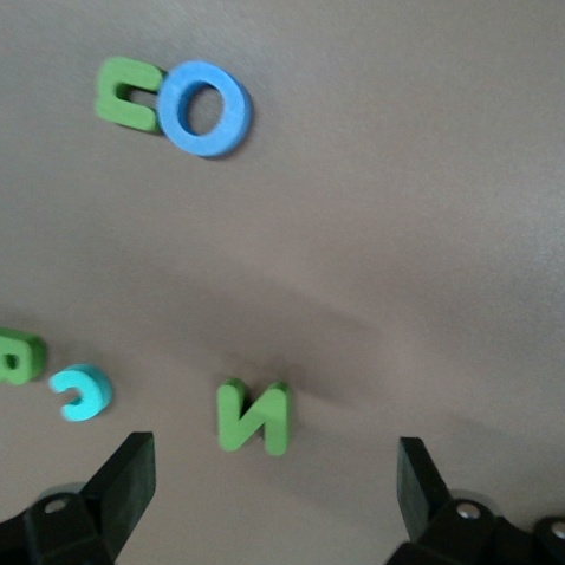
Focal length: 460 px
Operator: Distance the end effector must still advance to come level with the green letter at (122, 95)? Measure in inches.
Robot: 0.7 inches
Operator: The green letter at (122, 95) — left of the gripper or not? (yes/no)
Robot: Yes
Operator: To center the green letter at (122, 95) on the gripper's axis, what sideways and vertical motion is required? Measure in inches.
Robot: 2.3 inches to the left, then 5.3 inches up
